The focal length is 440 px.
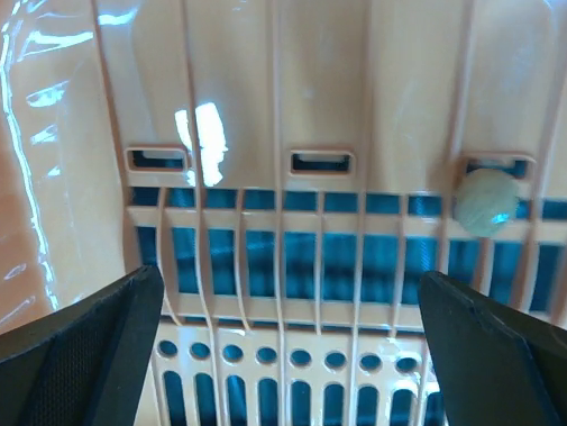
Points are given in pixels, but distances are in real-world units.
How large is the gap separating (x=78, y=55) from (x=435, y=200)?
0.478ft

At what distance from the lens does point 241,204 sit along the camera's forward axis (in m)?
0.179

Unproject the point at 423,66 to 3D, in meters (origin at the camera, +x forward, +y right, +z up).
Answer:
(0.156, 0.050, 0.052)

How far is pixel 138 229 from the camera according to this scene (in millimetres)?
188

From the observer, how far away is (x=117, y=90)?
17.0 centimetres

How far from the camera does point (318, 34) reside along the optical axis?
0.154 m

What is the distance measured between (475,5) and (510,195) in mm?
66

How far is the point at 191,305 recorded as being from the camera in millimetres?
198

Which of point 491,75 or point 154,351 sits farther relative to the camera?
point 154,351

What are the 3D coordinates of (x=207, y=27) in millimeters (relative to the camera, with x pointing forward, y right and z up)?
(158, -27, 65)

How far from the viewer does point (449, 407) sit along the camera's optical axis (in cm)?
11.7

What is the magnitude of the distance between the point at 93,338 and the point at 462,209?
0.124m

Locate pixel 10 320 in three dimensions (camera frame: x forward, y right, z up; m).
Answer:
(0.196, -0.120, -0.047)

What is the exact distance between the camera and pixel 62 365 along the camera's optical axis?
3.37 inches

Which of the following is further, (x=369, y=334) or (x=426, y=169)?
(x=369, y=334)

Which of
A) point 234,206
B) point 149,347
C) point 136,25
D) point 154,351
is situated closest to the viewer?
point 149,347

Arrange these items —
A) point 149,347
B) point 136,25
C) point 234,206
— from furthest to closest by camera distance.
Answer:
point 234,206, point 136,25, point 149,347

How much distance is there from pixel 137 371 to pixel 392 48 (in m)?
0.133

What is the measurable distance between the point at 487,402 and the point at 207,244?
0.125 meters

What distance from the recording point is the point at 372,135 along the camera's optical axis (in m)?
0.164

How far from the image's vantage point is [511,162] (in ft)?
0.534

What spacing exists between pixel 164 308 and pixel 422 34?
154 millimetres

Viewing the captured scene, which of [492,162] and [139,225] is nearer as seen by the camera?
[492,162]
